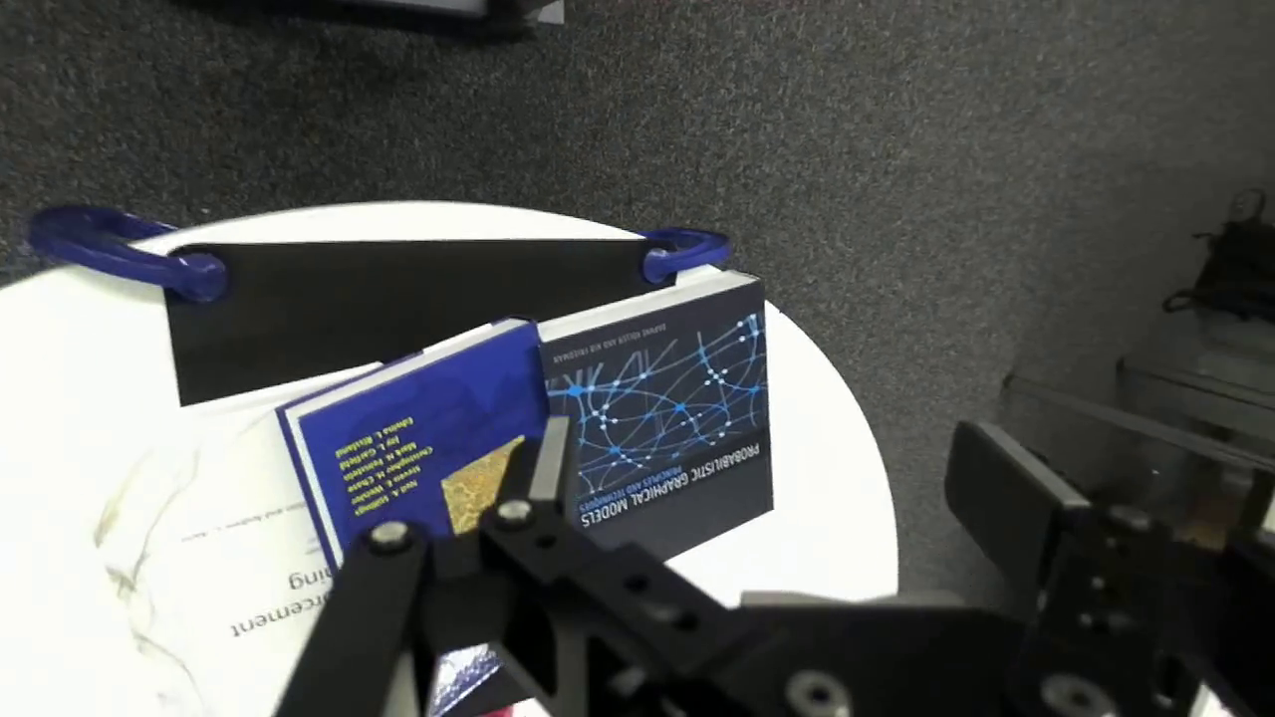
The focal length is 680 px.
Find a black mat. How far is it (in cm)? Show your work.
Position in the image: (407, 297)
Edge pixels: (169, 328), (659, 239)
Size in pixels = sqrt((659 - 169)**2 + (328 - 239)**2) = 498 px
True size ~ 35.2 cm
Distance = focal length * true size / size in pixels = 680 * 35.2 / 498 = 48.1 cm
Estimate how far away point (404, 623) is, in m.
0.089
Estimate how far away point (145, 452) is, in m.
0.403
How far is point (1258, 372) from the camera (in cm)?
259.2
